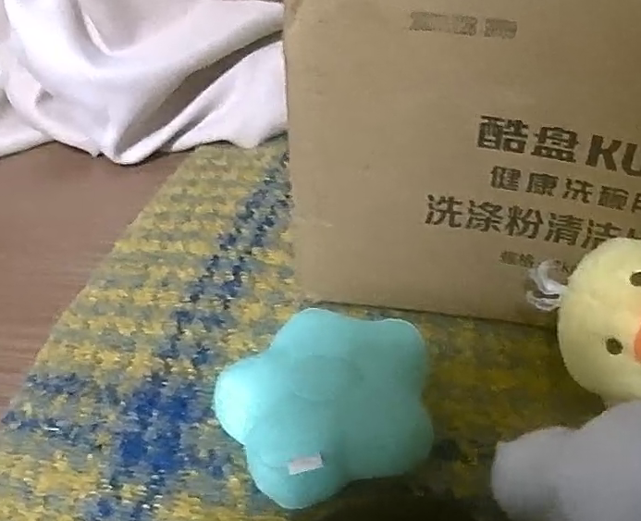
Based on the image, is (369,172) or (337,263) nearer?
(369,172)

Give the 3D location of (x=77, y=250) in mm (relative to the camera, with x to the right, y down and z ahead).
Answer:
(-145, -13, 322)

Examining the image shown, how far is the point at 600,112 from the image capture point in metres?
0.171

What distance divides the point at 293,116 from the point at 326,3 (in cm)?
4.4

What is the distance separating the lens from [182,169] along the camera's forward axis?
1.264ft

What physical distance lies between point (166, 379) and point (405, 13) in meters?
0.164

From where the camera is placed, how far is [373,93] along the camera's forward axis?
189 millimetres

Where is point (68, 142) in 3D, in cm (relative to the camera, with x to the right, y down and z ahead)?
(-20.3, -10.6, 43.0)

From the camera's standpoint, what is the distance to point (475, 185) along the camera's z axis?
0.200 m

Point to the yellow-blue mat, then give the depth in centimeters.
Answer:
(99, 455), 19.5 centimeters

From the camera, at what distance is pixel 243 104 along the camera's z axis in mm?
411

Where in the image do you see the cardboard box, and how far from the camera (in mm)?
(544, 141), 183 mm

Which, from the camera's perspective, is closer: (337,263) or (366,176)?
(366,176)

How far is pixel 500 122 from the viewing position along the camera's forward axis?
18.3 cm

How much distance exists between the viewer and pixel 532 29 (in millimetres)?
162

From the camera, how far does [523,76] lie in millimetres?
172

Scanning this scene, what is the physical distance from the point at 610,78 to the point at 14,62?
1.549ft

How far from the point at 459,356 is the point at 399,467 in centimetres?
6.9

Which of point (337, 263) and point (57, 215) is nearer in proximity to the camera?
point (337, 263)
